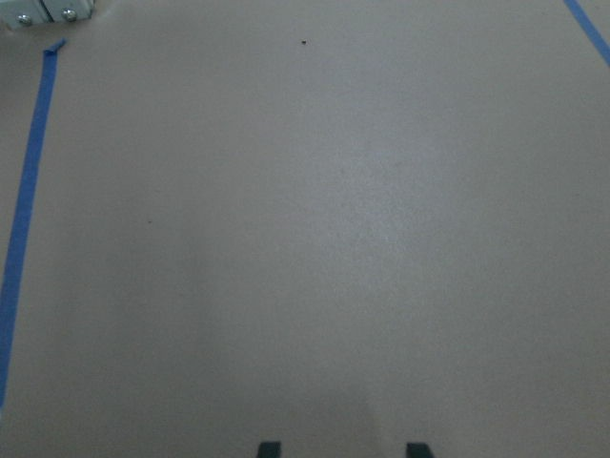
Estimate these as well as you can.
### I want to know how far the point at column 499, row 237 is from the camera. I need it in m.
Close to 0.248 meters.

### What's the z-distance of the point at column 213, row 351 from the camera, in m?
The point at column 213, row 351 sits about 0.220 meters away.

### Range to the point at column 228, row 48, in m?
It's 0.328 meters away.

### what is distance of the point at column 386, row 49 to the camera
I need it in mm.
Depth: 325 millimeters.

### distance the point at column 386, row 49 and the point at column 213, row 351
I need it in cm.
It's about 24.4 centimeters.

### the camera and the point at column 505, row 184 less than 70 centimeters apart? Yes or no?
Yes.

